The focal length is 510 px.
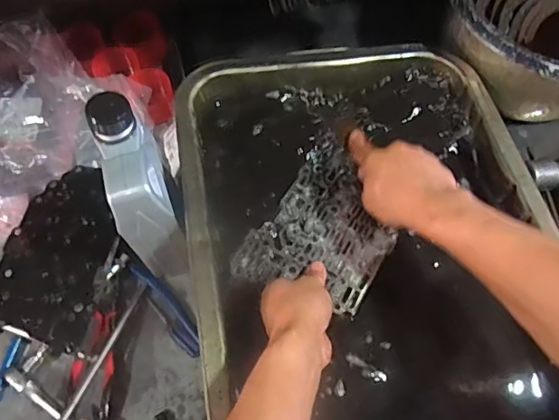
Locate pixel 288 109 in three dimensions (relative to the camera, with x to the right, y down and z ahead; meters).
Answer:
(0.011, -0.128, 0.655)

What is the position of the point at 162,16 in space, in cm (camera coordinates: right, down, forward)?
(-17.1, -28.2, 75.1)

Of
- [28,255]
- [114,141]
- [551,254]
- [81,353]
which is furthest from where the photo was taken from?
[28,255]

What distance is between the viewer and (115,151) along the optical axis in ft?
1.606

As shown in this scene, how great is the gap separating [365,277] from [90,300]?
1.024 feet

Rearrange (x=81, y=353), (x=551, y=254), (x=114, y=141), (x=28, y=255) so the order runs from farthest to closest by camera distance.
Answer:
(x=28, y=255) → (x=81, y=353) → (x=114, y=141) → (x=551, y=254)

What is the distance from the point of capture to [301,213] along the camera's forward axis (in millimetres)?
585

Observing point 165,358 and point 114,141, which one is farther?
point 165,358

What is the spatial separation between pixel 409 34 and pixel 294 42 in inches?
7.15

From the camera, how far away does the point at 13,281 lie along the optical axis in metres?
0.610

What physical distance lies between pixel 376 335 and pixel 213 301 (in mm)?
181

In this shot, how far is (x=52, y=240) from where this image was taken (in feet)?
2.091

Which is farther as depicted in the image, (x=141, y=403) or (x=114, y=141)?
(x=141, y=403)

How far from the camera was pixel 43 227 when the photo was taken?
0.650 m

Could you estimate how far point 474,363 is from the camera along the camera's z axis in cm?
52.6

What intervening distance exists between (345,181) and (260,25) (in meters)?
0.314

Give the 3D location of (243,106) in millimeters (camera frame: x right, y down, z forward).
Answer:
(-44, -129, 639)

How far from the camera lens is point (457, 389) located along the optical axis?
0.508m

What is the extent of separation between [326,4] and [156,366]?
562 millimetres

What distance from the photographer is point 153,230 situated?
514mm

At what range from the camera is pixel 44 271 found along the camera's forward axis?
0.610 meters

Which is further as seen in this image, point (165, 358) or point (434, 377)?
point (165, 358)

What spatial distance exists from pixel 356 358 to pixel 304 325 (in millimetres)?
120
